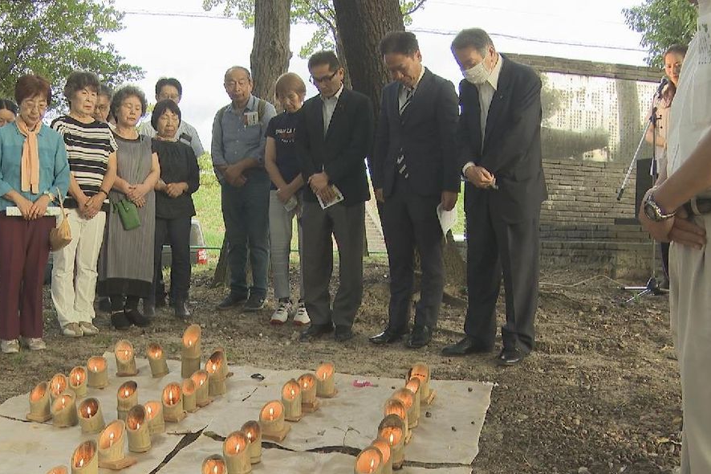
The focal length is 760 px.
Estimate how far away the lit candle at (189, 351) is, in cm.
436.7
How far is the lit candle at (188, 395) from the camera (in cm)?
379.6
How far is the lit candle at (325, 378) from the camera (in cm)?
403.5
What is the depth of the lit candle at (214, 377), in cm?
412.1
